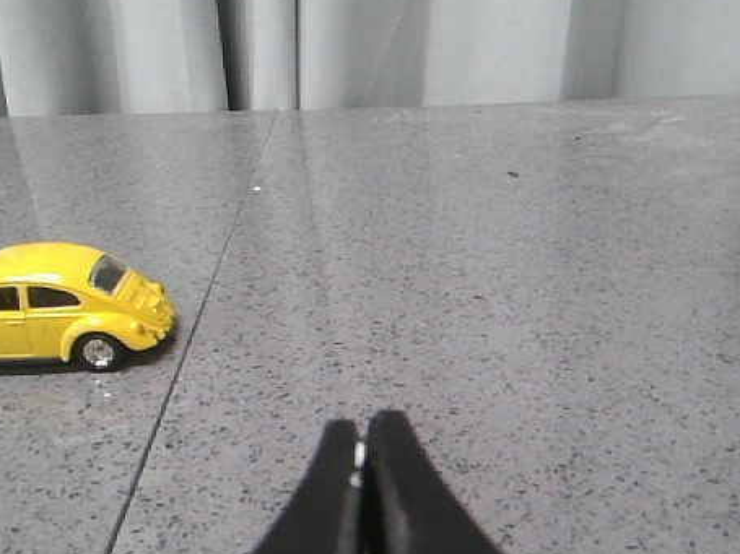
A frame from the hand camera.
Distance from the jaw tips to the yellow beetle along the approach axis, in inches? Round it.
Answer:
7 in
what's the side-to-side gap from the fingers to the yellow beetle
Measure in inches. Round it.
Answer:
left: 5 in
